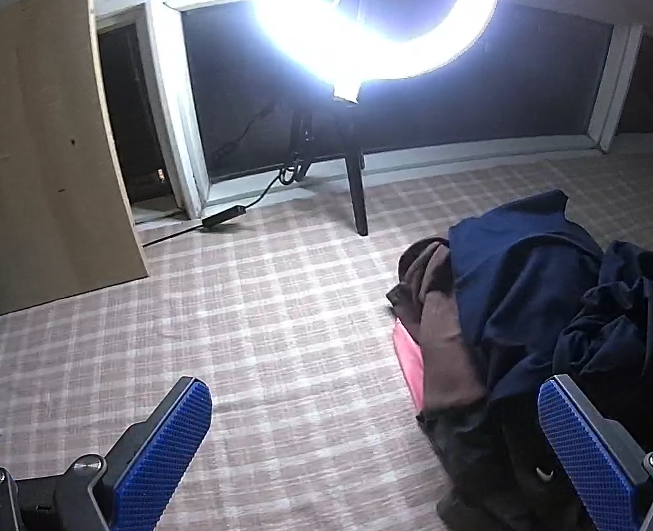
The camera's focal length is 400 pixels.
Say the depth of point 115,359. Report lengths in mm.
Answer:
Roughly 426 mm.
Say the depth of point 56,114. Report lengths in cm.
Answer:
It's about 38.2 cm away.
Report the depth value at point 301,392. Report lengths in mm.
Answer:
394 mm, roughly.
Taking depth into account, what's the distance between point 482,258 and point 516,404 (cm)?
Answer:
15.0 cm
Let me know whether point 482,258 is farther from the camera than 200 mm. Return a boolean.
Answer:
True
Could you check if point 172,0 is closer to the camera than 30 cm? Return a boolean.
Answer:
False
